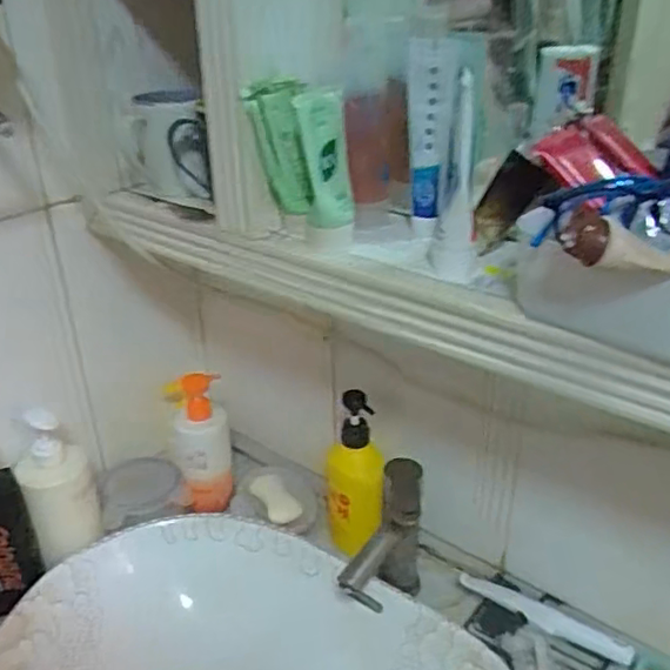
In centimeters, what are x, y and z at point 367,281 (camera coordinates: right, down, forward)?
(2.7, -4.5, 58.9)

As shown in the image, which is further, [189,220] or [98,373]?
[98,373]

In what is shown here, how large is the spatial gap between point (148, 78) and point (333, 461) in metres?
0.482

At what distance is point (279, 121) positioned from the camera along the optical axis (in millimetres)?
599

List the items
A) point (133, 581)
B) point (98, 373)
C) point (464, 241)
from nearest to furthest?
point (464, 241) → point (133, 581) → point (98, 373)

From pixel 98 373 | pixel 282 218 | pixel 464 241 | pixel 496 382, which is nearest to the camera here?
pixel 464 241

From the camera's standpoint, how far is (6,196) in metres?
0.747

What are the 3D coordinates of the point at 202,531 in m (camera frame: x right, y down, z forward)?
(-0.162, 0.242, 0.863)

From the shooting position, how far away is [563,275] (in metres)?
0.458

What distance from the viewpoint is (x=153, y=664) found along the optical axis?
2.532 feet

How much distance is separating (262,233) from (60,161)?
0.863 feet

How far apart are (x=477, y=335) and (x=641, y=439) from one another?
8.89 inches

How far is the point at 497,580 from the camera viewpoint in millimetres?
826

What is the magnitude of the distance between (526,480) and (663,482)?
0.473 ft

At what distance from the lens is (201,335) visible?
2.992 ft

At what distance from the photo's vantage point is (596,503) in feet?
2.340

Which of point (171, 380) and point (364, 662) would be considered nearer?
point (364, 662)

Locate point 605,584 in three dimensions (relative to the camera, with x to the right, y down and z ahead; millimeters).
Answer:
(286, 264, 742)

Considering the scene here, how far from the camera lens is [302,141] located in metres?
0.590

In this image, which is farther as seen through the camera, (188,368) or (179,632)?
(188,368)

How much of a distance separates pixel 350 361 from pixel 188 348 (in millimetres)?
213

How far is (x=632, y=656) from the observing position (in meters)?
0.731
